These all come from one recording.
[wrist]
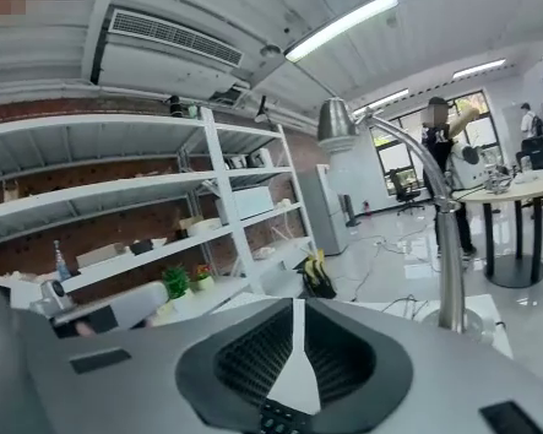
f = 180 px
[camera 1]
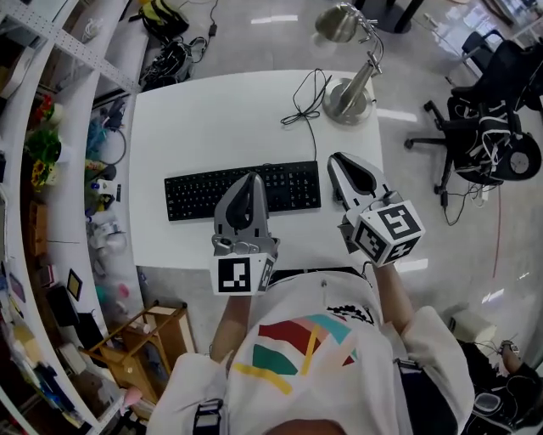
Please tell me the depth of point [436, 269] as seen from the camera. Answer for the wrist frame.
approximately 1.48 m
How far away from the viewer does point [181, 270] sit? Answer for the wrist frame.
approximately 1.17 m
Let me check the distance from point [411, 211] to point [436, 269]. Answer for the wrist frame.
approximately 2.97 m
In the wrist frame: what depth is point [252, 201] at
approximately 1.72 m
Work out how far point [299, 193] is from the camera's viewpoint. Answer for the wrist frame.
approximately 2.17 m
